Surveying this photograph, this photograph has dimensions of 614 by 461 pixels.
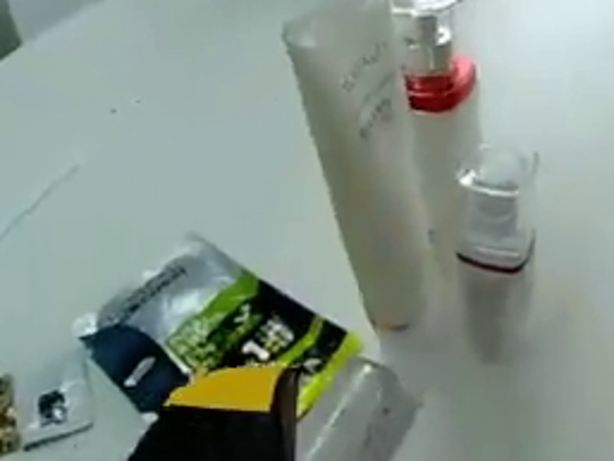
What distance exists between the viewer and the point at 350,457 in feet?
0.689

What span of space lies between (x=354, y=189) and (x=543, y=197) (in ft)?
0.646

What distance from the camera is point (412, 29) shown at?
18.9 cm

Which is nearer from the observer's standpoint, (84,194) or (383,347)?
(383,347)

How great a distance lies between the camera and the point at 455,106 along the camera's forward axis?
0.203 m

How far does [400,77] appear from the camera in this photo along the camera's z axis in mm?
177

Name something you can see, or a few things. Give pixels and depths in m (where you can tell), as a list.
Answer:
- sachets [218, 323]: 0.303 m
- red collar [433, 72]: 0.200 m
- white table [32, 163]: 0.514 m
- white tube [357, 158]: 0.166 m
- clear cap [493, 251]
- clear tube [352, 428]

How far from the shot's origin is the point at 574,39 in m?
0.456

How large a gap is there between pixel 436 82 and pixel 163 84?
1.481ft

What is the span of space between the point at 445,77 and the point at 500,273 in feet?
0.281

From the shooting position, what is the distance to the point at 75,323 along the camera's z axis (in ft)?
1.088

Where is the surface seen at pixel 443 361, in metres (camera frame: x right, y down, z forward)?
(0.067, 0.070, 0.253)

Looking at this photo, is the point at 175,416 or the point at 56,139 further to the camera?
the point at 56,139

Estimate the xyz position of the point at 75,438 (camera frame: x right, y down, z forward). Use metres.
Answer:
(-0.147, 0.128, 0.267)

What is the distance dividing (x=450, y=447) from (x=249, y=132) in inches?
12.64

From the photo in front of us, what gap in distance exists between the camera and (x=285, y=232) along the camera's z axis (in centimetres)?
35.0

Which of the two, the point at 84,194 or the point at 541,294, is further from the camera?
the point at 84,194

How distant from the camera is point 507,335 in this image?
0.219m
